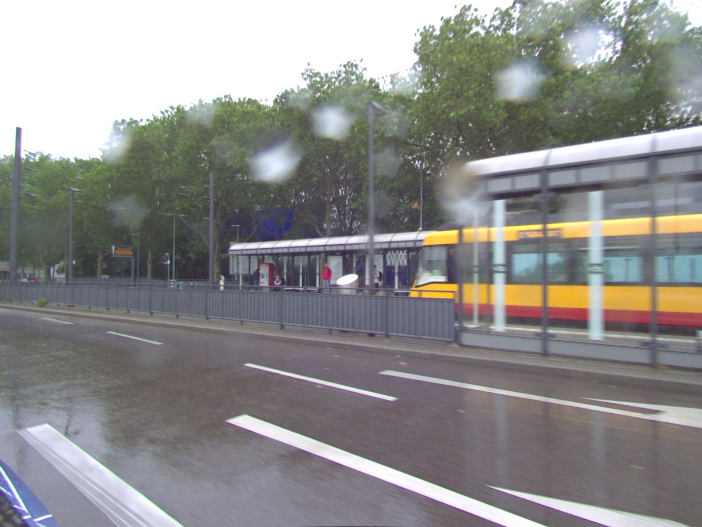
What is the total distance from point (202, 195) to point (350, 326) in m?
33.9

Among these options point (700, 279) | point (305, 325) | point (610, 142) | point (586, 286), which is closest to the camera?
point (610, 142)

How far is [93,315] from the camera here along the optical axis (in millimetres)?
14882

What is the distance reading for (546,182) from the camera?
6641 millimetres

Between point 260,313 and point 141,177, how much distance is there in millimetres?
47492

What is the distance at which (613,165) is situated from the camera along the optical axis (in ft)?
19.8

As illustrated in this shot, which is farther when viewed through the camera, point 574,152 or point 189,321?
point 189,321

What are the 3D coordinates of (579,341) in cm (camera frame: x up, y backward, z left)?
(-130, -745, -390)

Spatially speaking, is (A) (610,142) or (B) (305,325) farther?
(B) (305,325)

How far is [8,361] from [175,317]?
18.1ft

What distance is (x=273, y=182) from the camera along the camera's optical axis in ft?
113

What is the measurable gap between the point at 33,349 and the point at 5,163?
291ft

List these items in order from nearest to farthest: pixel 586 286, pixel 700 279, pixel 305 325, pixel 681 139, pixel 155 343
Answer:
pixel 681 139 < pixel 305 325 < pixel 700 279 < pixel 586 286 < pixel 155 343

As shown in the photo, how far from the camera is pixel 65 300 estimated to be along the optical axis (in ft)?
56.9

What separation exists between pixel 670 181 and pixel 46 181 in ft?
251

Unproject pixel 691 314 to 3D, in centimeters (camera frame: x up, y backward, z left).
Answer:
(-121, -1071, -838)

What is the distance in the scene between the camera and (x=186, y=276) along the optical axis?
67.3m

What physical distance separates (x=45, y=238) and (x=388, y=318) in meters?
89.0

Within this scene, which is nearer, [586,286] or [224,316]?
[224,316]

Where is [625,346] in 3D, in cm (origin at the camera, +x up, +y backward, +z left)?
(-111, -597, -377)

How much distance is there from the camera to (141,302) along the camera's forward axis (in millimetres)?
13677

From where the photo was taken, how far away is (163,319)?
507 inches

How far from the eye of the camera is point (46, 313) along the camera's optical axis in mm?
16785
